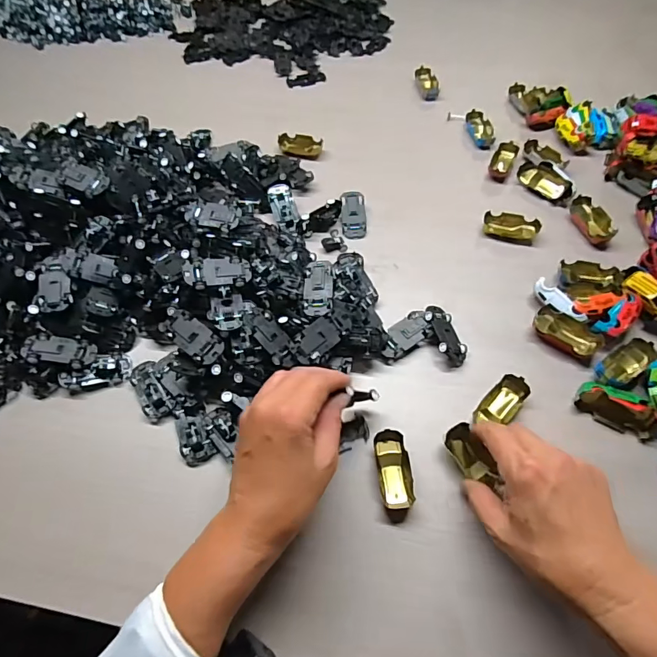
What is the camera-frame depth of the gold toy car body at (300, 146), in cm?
61.9
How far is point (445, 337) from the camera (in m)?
0.441
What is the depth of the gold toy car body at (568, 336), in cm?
44.1
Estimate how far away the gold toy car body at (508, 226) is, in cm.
52.8
